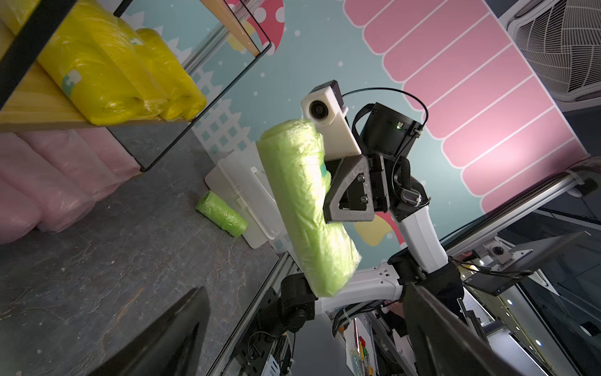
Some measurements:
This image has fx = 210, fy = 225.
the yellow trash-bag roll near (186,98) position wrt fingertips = 18.1 cm to the left, 5.0 cm up and 28.4 cm forward
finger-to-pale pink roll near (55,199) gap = 33.5 cm
